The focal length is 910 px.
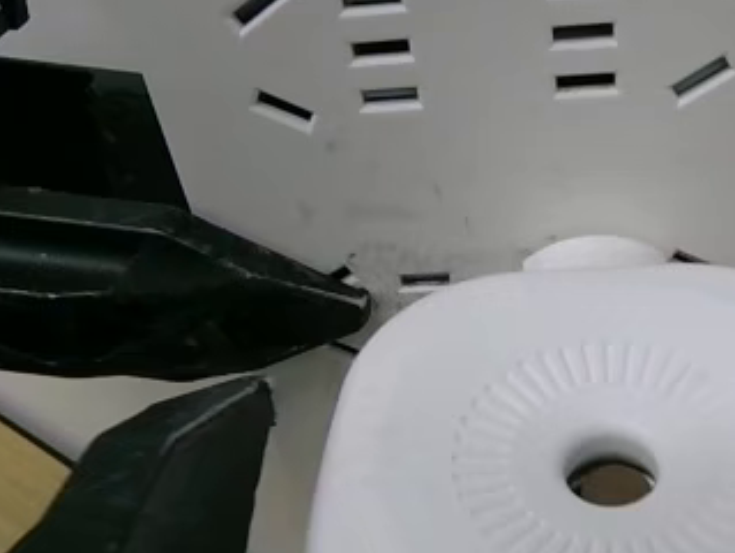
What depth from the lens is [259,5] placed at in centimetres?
11.4

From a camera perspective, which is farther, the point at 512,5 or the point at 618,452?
the point at 512,5

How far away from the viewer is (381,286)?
5.25 inches

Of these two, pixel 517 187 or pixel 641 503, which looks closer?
pixel 641 503

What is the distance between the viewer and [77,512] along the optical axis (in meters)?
0.071

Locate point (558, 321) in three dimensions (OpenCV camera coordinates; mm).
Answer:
(20, 5, 93)

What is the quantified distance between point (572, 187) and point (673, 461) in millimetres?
48

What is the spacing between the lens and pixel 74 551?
6.6cm

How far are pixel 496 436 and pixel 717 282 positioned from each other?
0.099 ft

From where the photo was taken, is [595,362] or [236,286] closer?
[595,362]

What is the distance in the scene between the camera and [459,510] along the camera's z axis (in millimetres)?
77

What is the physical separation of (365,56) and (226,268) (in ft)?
0.108

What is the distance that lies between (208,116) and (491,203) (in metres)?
0.039

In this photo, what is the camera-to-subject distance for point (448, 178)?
0.396 ft

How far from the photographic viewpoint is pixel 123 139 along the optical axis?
0.161 m

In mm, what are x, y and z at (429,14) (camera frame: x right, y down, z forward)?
(7, -31, 108)

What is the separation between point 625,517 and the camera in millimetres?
74

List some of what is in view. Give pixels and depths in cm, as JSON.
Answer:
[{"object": "heater", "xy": [634, 519], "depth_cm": 7.4}]
